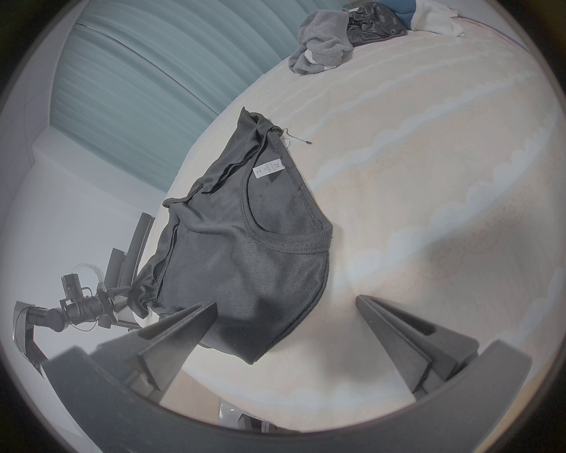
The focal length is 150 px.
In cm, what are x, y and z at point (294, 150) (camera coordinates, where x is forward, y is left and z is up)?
(15.6, -1.3, 8.4)

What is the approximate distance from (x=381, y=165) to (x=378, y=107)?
0.076 metres

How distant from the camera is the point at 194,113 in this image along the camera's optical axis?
1158 mm

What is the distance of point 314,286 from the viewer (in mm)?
89

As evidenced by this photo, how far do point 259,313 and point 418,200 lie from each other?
5.10 inches

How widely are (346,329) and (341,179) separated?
10.0 centimetres

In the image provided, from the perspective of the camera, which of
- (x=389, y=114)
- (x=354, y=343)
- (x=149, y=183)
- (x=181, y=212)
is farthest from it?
(x=149, y=183)

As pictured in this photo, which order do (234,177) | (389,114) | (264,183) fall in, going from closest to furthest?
1. (389,114)
2. (264,183)
3. (234,177)

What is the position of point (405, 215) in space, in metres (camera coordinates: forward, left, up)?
(0.072, -0.070, 0.006)

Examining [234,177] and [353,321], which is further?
[234,177]

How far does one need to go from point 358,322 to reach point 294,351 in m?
0.044

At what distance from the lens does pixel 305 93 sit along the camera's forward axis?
0.206m

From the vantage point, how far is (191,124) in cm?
125.5

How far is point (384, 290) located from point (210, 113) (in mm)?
1783

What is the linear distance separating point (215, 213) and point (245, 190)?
6.7 cm

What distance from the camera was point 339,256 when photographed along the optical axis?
0.289ft

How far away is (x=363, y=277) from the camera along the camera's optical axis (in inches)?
2.94

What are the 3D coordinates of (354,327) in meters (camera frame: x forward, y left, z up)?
(0.067, -0.038, -0.053)

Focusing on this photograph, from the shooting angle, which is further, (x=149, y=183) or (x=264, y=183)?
(x=149, y=183)

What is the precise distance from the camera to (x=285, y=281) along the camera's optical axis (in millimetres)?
103

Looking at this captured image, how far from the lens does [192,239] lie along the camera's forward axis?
0.227 meters

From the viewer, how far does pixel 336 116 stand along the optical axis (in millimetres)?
137
